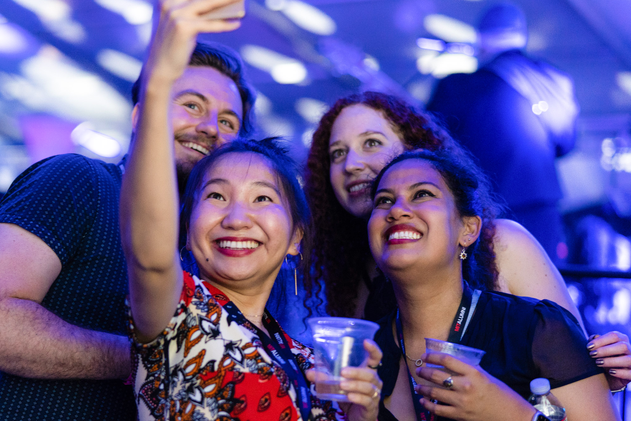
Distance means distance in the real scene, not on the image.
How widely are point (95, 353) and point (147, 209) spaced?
614 mm

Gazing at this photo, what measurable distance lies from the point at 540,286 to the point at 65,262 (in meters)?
1.41

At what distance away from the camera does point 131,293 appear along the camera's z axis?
1.49 m

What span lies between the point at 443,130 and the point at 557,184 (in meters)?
1.40

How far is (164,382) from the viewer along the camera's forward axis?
156 centimetres

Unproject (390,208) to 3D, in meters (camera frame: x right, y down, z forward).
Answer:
(0.21, -0.01, 2.18)

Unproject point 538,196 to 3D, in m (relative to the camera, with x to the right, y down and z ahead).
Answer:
(1.14, -0.07, 4.00)

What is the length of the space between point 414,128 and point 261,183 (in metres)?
1.16

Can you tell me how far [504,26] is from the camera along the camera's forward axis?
4386 mm

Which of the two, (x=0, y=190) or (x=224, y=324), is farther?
(x=0, y=190)

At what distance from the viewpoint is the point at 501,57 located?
4220mm

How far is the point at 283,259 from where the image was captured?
1.88 metres

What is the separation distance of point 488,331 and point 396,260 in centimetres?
32

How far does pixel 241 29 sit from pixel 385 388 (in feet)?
30.7

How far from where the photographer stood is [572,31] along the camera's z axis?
30.9 feet

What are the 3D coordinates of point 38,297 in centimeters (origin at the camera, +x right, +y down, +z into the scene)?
(-67, 21, 186)

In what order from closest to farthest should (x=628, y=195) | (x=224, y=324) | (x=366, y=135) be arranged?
(x=224, y=324)
(x=366, y=135)
(x=628, y=195)

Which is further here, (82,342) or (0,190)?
(0,190)

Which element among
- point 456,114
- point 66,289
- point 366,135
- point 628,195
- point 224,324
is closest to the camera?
point 224,324

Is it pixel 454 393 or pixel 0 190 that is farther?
pixel 0 190

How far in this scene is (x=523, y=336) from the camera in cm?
204

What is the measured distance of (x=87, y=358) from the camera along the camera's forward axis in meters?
1.83

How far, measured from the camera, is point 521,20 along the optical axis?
4418 millimetres
